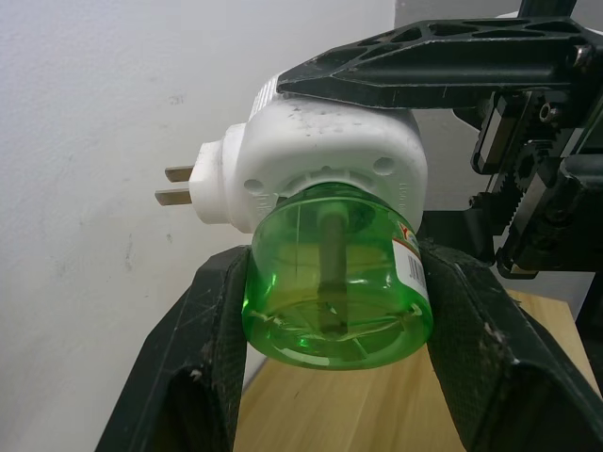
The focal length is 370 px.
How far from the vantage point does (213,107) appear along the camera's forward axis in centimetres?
24.6

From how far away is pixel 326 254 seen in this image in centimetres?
7.8

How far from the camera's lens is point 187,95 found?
22.3 centimetres

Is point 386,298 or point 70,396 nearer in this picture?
point 386,298

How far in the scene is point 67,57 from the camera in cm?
15.9

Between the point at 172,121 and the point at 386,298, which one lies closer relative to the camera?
the point at 386,298

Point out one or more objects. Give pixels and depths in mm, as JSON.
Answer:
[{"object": "small white label", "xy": [411, 265], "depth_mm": 79}, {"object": "heater", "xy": [320, 159], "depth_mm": 87}, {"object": "green bottle", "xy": [334, 278], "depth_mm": 74}]

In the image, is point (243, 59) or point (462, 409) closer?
point (462, 409)

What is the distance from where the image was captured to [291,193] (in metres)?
0.094

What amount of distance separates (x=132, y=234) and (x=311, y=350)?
15.4 cm

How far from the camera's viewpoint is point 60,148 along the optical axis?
0.162m

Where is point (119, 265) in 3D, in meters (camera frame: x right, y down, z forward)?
(-0.097, 0.021, 0.199)

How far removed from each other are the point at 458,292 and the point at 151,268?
7.50 inches

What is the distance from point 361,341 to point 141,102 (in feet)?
0.572

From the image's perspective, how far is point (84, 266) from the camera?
0.181m

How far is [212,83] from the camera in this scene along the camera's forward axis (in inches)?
9.49

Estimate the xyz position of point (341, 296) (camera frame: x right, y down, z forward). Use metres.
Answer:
(0.008, 0.014, 0.073)

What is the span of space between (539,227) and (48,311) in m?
0.195
